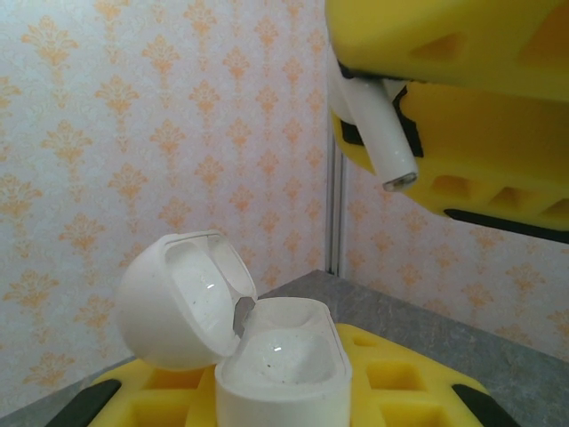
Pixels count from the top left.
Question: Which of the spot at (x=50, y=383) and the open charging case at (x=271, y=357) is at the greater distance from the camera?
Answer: spot at (x=50, y=383)

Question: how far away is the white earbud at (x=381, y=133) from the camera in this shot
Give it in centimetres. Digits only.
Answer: 5.1

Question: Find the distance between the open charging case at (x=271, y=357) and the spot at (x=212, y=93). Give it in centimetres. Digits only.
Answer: 59.3

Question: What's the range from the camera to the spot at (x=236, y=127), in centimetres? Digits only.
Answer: 64.4

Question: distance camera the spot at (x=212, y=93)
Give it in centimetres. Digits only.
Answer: 59.6

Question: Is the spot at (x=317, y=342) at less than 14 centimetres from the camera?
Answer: yes

